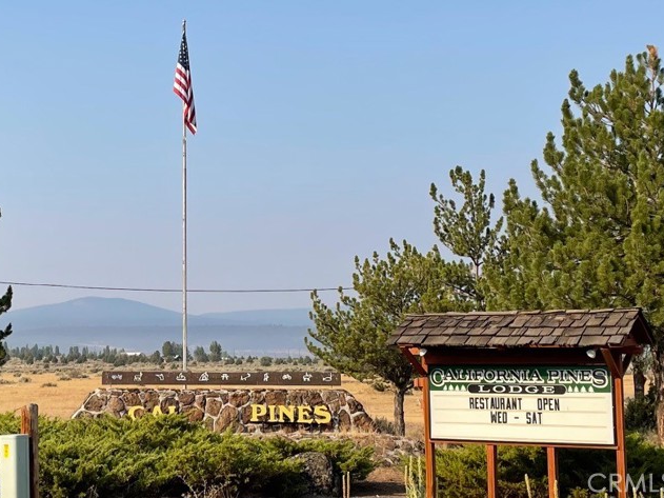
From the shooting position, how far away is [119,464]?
43.0ft

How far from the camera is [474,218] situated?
25410mm

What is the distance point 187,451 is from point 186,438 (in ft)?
3.76

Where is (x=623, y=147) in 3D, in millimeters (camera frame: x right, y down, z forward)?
(5527, -1919, 19878)

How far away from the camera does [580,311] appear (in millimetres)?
11819

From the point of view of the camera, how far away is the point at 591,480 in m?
12.4

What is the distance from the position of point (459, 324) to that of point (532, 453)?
7.23 feet

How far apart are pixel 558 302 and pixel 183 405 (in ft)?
30.8

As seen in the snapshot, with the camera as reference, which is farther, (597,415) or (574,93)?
(574,93)

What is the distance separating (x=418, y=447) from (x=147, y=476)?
805 cm

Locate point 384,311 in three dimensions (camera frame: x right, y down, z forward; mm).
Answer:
(1265, 1500, 24940)

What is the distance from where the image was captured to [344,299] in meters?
25.7

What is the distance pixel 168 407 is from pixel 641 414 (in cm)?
1138

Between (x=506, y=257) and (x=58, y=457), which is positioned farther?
(x=506, y=257)

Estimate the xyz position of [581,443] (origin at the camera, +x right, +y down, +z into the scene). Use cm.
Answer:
(271, 212, 1137)

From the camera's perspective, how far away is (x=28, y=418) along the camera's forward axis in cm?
903

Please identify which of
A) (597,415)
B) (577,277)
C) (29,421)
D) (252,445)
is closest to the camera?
(29,421)

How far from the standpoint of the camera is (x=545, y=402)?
454 inches

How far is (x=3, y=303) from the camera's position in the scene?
2363 cm

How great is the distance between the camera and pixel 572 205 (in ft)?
63.1

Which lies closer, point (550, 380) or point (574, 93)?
point (550, 380)

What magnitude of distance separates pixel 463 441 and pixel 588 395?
1.50 m

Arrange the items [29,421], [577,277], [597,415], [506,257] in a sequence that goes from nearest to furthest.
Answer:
[29,421] < [597,415] < [577,277] < [506,257]
